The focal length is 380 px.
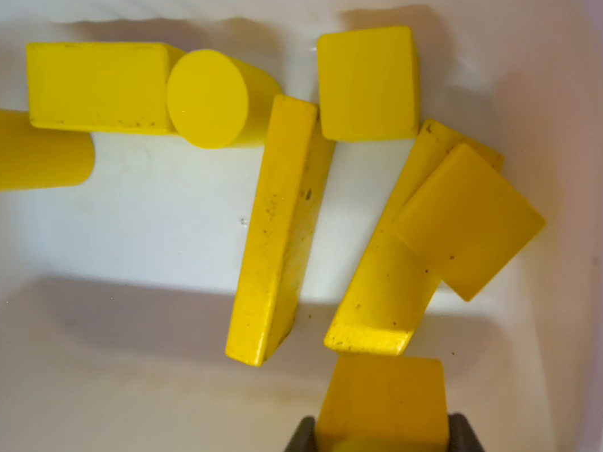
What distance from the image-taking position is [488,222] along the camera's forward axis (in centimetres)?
9.8

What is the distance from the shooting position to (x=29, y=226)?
0.213 metres

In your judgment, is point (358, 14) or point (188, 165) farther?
point (188, 165)

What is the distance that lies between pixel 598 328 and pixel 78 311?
0.722 ft

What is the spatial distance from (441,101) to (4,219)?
0.205 metres

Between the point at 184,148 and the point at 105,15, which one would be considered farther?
the point at 184,148

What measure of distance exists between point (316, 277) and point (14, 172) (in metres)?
0.121

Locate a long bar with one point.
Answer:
(281, 224)

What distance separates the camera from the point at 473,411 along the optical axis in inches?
5.17

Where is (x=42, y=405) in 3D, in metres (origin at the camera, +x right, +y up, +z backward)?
(-0.103, -0.069, -0.184)

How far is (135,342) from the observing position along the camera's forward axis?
203 mm

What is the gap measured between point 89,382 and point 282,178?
134 millimetres

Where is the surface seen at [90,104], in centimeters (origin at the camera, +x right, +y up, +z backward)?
(-7.2, 4.0, -15.3)

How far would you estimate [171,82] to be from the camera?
0.140 m

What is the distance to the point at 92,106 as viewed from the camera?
15.3 cm

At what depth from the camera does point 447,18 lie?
0.110 metres

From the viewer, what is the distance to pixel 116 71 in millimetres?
147

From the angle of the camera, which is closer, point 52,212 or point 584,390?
point 584,390
